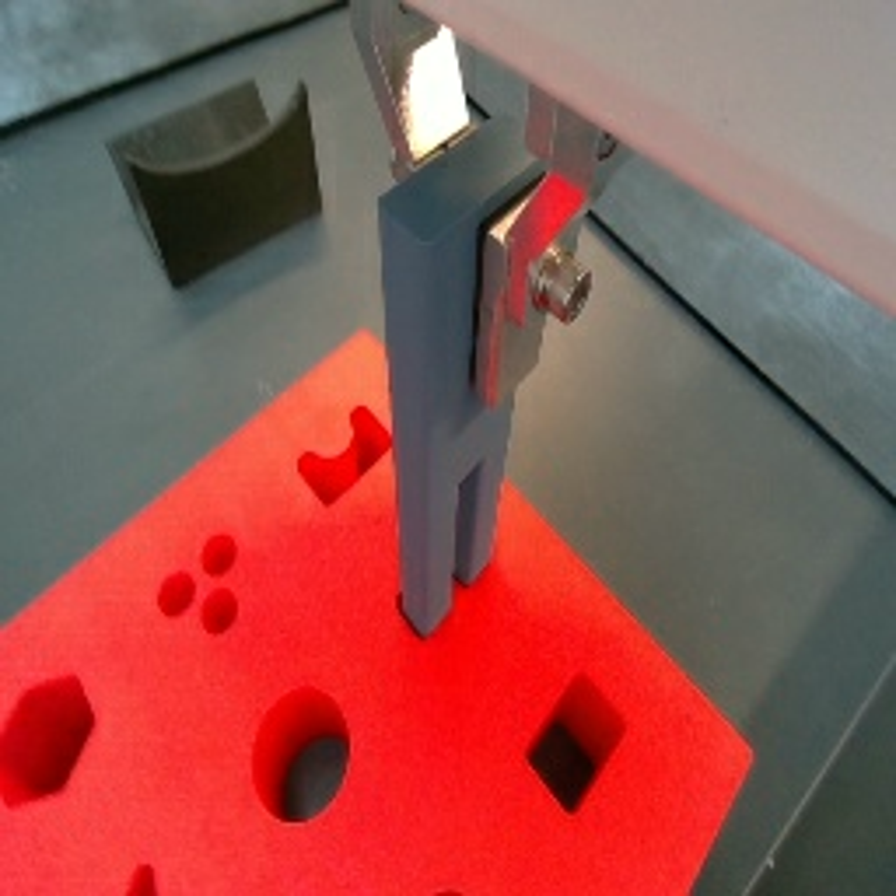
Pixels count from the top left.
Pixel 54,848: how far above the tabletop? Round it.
About 0.05 meters
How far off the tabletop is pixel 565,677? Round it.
About 0.05 meters
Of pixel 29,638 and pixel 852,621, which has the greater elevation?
Pixel 29,638
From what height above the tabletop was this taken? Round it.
About 0.26 meters
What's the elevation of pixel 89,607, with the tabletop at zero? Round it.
About 0.05 meters
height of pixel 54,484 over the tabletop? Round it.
About 0.00 meters
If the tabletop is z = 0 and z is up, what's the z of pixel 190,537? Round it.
About 0.05 meters
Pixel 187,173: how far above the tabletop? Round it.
About 0.06 meters
